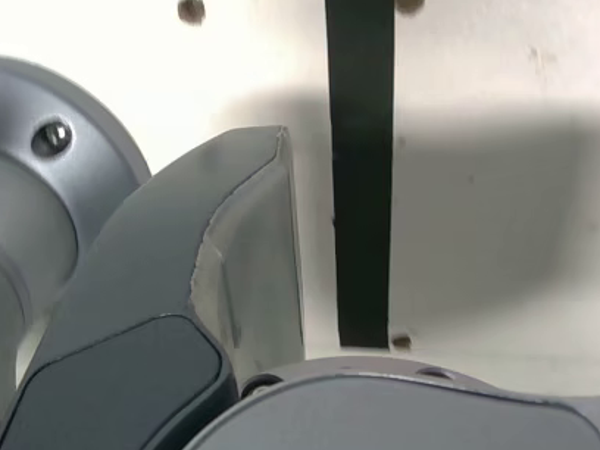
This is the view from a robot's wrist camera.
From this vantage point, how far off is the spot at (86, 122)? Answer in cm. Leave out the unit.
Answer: 18
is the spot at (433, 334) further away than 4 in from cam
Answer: Yes.
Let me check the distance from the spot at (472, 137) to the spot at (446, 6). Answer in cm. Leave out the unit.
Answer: 4
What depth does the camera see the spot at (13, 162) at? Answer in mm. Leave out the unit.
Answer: 179
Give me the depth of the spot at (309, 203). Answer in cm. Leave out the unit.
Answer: 20
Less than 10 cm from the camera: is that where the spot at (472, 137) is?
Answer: No.
